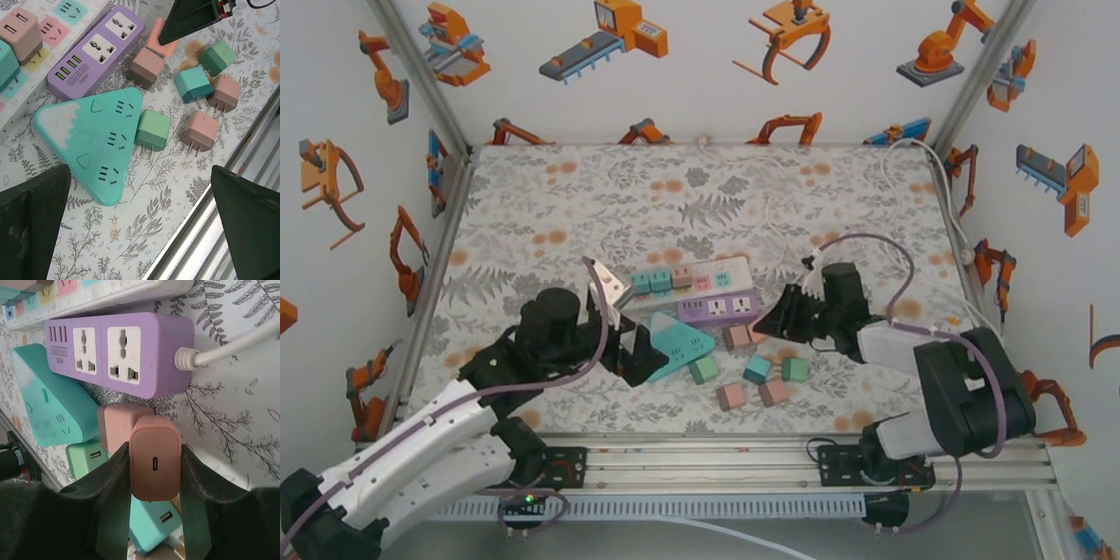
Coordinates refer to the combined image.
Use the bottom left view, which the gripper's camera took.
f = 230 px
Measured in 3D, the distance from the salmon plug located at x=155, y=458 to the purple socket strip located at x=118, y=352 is 7 cm.
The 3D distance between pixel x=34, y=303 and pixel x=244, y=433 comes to 24 cm.
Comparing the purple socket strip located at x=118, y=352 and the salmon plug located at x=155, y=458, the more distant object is the purple socket strip.
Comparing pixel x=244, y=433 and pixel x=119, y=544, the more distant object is pixel x=244, y=433.
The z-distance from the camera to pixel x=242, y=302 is 11 cm.
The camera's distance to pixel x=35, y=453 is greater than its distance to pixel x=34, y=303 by 24 cm.
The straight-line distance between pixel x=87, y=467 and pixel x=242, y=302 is 20 cm.
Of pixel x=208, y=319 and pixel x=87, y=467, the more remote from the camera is pixel x=87, y=467.
